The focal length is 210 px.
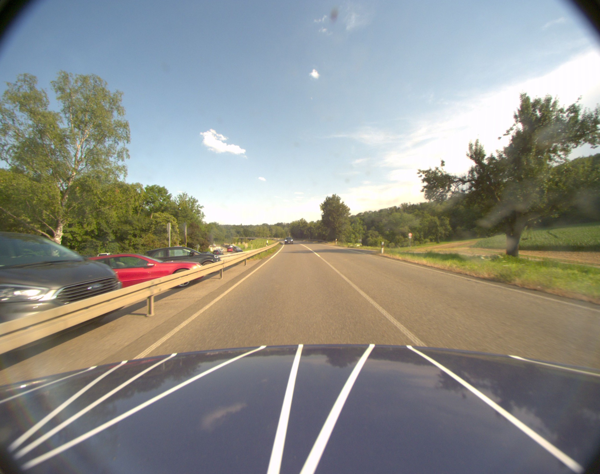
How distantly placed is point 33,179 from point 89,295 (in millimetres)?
18302

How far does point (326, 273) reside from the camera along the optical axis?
9.26 metres

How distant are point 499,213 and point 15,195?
3292cm

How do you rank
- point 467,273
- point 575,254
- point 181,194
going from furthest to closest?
point 181,194, point 575,254, point 467,273

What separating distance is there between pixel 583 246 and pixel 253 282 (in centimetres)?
6464

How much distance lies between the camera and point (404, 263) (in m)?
11.8

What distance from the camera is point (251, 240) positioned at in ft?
256

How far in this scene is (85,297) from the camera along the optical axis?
3.31m

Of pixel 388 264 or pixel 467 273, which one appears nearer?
pixel 467 273

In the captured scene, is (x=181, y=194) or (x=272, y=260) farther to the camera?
(x=181, y=194)

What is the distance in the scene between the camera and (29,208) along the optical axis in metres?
14.9

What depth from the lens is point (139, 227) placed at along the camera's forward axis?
44.4 meters

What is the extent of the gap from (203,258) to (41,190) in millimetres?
11567

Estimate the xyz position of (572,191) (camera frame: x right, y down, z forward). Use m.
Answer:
(16.24, -2.83, 12.62)

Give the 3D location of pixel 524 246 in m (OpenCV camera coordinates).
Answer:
(50.44, 1.62, 47.61)

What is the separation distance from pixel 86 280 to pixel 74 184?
51.9ft

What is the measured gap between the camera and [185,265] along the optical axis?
788 cm

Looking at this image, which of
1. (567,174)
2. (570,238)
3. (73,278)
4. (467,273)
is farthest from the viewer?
(570,238)

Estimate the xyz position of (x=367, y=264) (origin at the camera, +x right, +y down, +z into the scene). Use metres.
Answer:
(3.65, 1.40, 11.60)

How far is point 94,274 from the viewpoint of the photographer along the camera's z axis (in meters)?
3.88

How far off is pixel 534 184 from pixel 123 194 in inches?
1192

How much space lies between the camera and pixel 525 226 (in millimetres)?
15952

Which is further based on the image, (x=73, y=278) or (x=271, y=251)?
(x=271, y=251)
